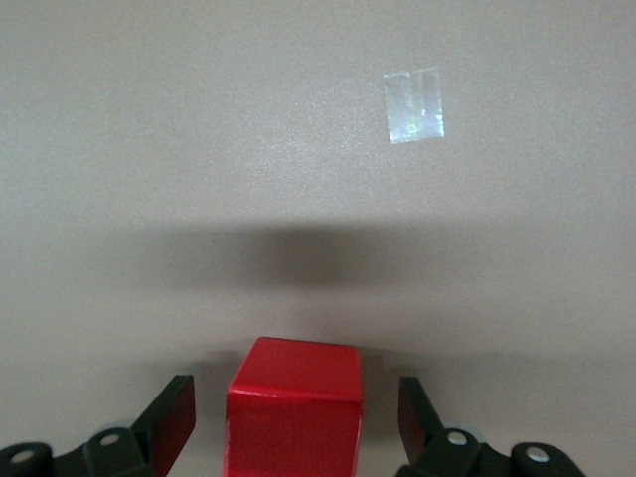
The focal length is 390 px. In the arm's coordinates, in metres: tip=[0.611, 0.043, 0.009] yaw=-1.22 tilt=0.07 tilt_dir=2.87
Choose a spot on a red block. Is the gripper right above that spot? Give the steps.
Red block: at (295, 407)
Spot straight below the gripper: (296, 388)
Error right in the picture ≈ 0.003 m
Error up in the picture ≈ 0.008 m (as if seen from straight overhead; perspective puts the point's pixel below the landing spot)
Picture right, in the arm's axes = (cos(yaw), sin(yaw)) = (cos(-1.22), sin(-1.22)) = (0.344, -0.939)
Picture up, in the arm's axes = (-sin(yaw), cos(yaw)) = (0.939, 0.344)
Move = error right · picture right + error up · picture up = 0.003 · (0.344, -0.939) + 0.008 · (0.939, 0.344) = (0.009, 0.000) m
New position = tip + move = (0.611, 0.043) + (0.009, 0.000) = (0.620, 0.043) m
Length of the move = √(0.009² + 0.000²) = 0.009 m
Lined up (within 0.02 m)? 0.009 < 0.02, so yes
